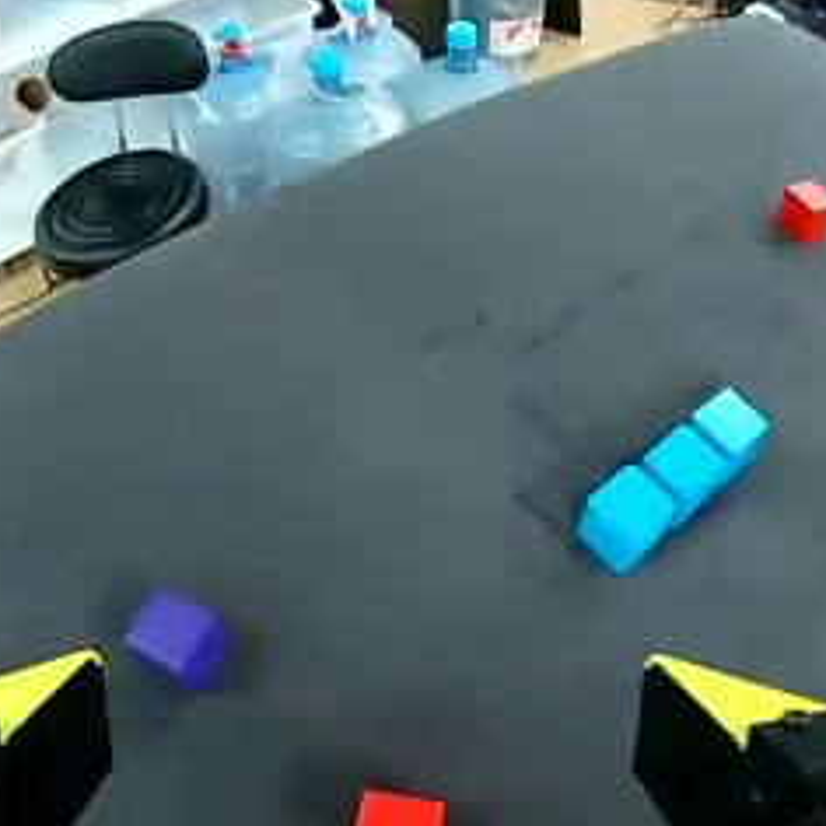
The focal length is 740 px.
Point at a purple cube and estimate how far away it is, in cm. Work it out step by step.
Position in the image: (180, 638)
Endpoints: (138, 613), (223, 664)
Size in pixels = √((223 - 138)² + (664 - 613)²) = 99 px
Physical size ≈ 4.0 cm
Depth = focal length · physical size / size in pixels = 740 · 4.0 / 99 = 29.9 cm
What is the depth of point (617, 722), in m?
0.27
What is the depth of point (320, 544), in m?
0.33
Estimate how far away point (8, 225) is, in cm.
141.6
